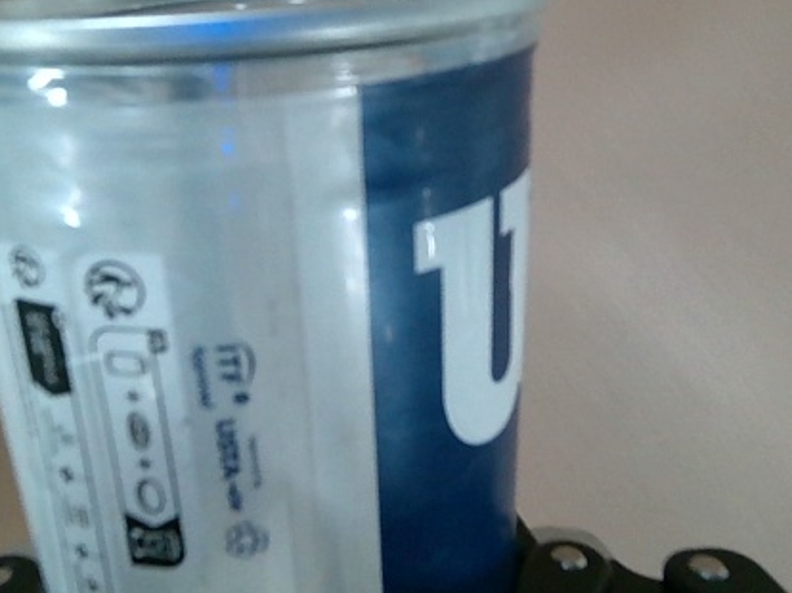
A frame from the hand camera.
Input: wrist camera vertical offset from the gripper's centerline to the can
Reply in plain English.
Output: Approximately 7.2 cm up.
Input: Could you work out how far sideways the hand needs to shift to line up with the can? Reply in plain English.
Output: It comes to 0.3 cm left.
